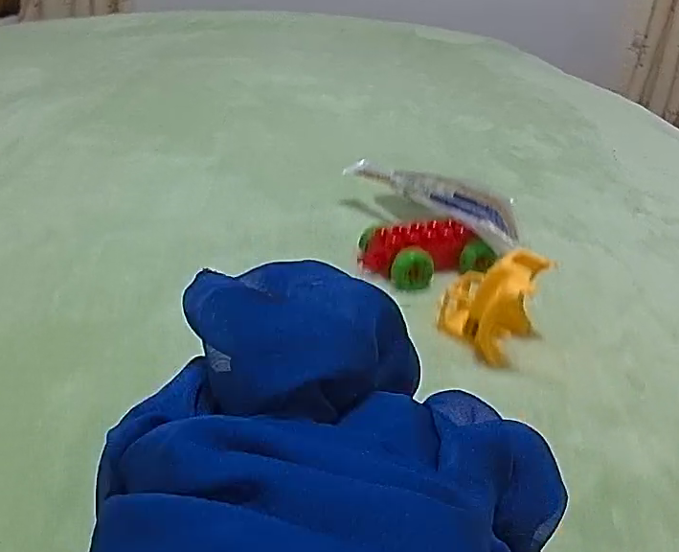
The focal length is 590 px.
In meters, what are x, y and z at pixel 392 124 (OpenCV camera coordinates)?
(0.047, -0.137, 0.517)

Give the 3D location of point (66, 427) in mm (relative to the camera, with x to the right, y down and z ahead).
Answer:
(-87, 45, 169)

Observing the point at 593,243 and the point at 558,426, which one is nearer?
the point at 558,426

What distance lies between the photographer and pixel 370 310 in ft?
0.312

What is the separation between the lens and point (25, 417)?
0.170m

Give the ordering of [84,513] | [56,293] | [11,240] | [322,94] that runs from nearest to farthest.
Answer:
[84,513], [56,293], [11,240], [322,94]

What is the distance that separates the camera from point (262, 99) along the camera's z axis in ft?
1.826

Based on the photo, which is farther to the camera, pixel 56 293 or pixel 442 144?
pixel 442 144

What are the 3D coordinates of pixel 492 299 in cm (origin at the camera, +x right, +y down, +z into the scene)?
(6.0, 0.8, 22.6)

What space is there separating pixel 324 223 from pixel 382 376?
0.227 metres

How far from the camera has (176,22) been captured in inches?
45.33

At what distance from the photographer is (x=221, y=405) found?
0.085 meters

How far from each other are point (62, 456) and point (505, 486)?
13.4 cm

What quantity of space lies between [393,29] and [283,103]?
2.687ft

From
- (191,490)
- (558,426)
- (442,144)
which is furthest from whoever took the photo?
(442,144)

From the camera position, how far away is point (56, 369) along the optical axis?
193mm

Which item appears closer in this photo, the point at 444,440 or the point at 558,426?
the point at 444,440

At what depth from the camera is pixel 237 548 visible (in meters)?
0.060

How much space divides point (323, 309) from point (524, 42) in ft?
7.267

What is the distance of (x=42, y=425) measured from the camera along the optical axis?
169 mm

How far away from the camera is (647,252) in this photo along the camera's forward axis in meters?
0.351

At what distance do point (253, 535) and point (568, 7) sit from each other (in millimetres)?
2318

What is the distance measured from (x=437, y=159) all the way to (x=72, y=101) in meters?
0.372
